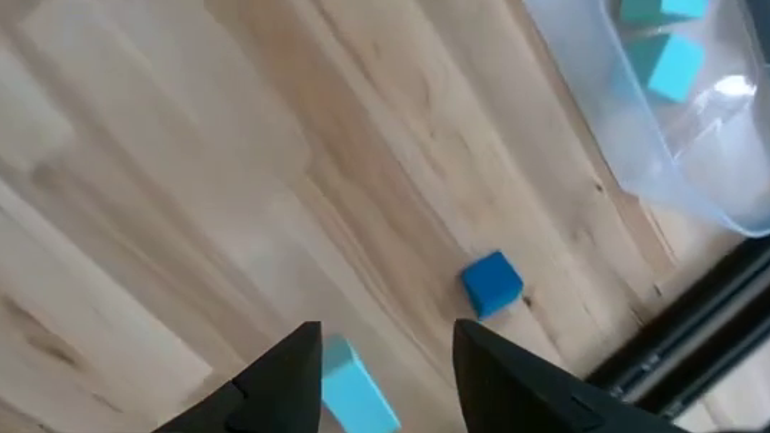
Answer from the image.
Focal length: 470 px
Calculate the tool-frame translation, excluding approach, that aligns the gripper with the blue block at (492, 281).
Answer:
Right 3.2 in, then down 2.4 in
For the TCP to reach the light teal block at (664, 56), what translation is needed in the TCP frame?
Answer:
Right 6.5 in, then up 2.8 in, then forward 7.3 in
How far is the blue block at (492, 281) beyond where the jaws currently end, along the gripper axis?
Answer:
7.0 in
